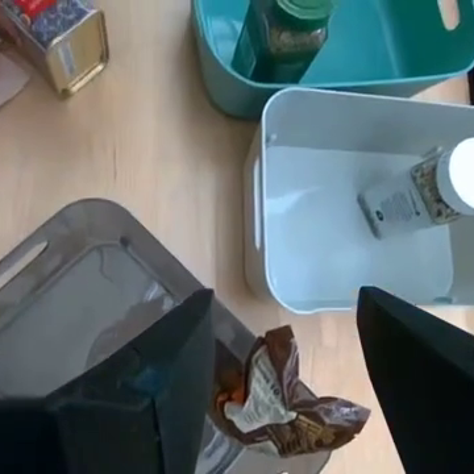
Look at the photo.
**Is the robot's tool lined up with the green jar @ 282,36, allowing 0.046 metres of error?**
No

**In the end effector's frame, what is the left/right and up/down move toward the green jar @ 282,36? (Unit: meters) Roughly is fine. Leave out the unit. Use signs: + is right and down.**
0.01, -0.08

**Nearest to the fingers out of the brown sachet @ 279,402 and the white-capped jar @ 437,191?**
brown sachet

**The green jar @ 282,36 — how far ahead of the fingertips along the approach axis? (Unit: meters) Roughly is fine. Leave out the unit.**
0.19

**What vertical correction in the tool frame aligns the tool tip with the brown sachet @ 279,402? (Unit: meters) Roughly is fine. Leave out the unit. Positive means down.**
0.11

